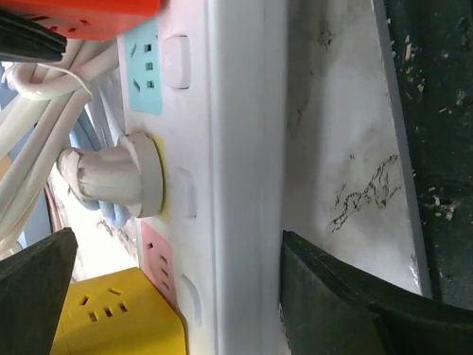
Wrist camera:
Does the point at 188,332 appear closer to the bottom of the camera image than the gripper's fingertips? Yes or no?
Yes

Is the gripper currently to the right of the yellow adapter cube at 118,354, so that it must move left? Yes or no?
Yes

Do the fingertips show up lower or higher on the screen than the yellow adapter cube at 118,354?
Higher

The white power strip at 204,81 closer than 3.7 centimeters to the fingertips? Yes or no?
No

